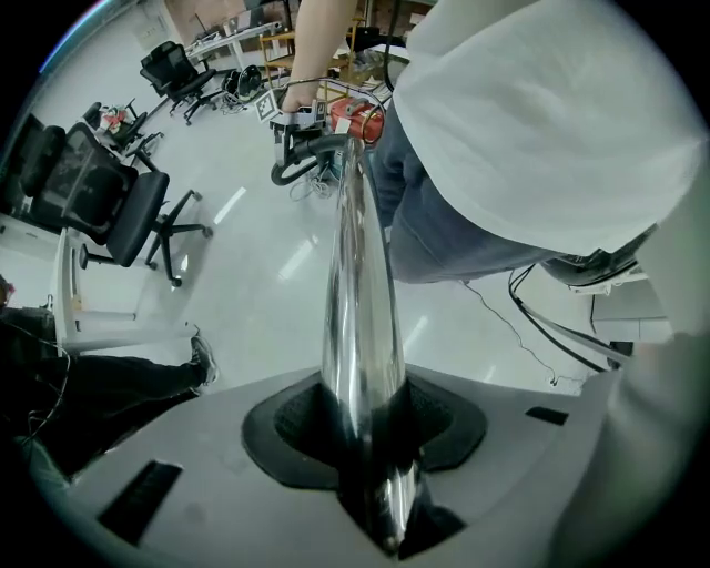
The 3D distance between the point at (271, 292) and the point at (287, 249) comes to 24.7cm.
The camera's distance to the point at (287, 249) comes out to 85.8cm.
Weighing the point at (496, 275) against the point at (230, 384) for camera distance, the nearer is the point at (230, 384).
